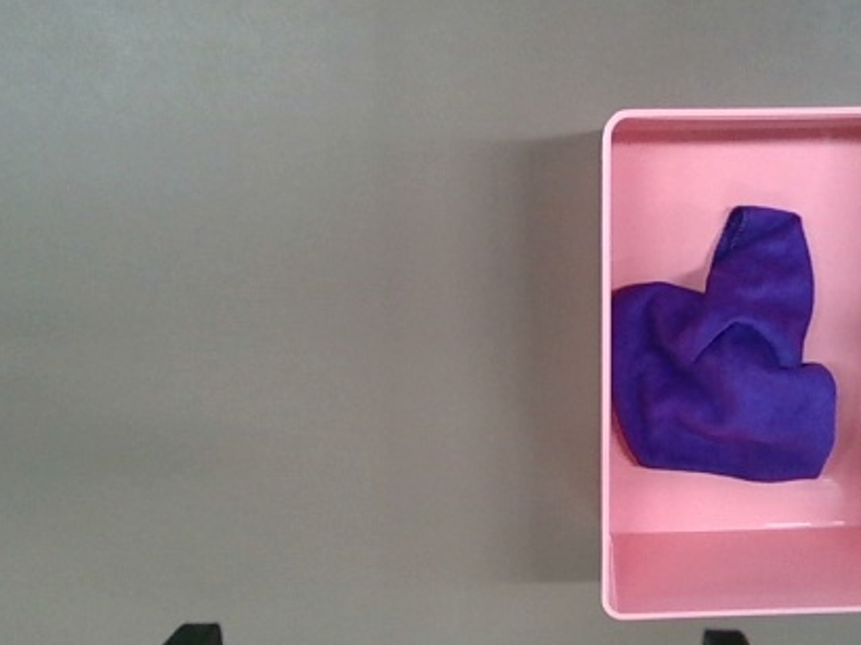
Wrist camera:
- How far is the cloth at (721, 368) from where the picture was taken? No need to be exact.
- 55 cm, roughly.
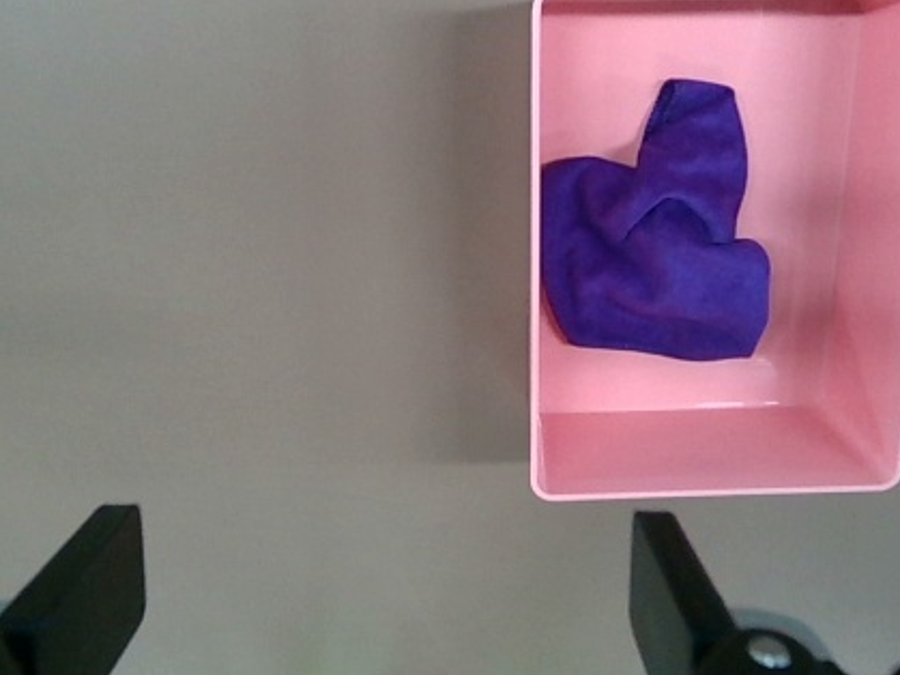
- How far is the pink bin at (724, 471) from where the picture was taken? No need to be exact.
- 55 cm, roughly.
